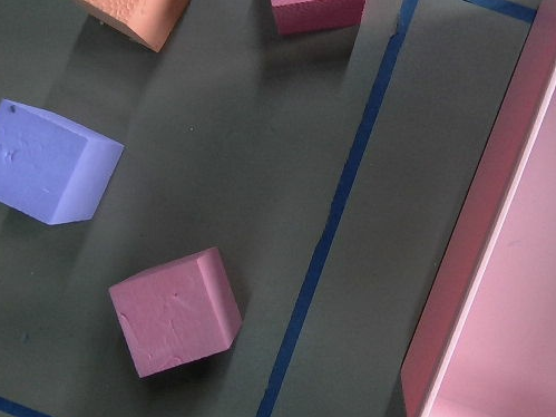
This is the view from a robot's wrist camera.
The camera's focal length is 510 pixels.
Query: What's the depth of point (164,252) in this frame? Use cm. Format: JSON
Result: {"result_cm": 38.5}
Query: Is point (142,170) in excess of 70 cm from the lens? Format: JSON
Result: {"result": false}
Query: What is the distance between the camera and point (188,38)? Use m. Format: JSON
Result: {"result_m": 0.378}
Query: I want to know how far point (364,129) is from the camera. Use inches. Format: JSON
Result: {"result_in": 14.5}
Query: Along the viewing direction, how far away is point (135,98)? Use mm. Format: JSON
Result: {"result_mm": 383}
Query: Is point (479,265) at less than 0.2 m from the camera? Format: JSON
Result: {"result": false}
